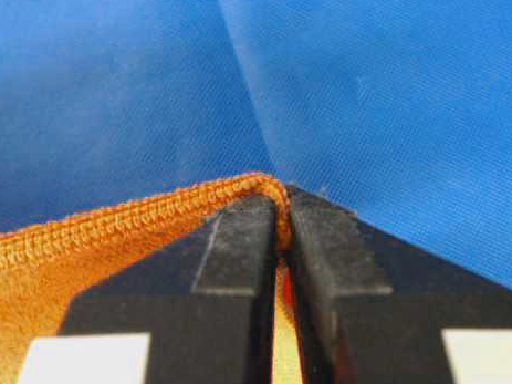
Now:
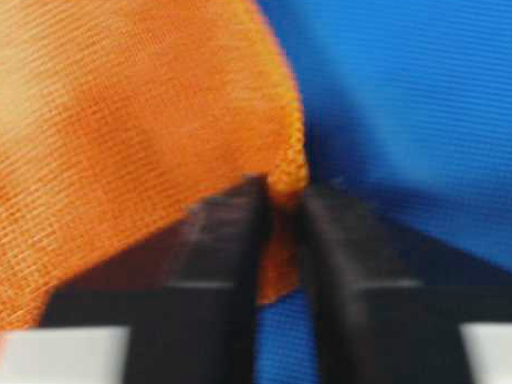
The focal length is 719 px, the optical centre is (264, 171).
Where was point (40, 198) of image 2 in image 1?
out of view
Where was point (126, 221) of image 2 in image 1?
out of view
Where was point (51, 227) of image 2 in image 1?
out of view
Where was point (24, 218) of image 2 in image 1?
out of view
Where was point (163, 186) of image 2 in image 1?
out of view
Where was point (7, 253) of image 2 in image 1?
out of view
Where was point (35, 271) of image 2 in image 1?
out of view
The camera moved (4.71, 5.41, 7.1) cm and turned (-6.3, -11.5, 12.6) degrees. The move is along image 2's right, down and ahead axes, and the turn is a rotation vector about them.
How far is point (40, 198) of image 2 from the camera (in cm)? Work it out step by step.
In image 1: out of view, so can't triangulate
Depth by eye ≈ 17.0 cm
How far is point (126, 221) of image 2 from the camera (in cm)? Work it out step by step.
In image 1: out of view, so can't triangulate
Depth by eye ≈ 16.7 cm
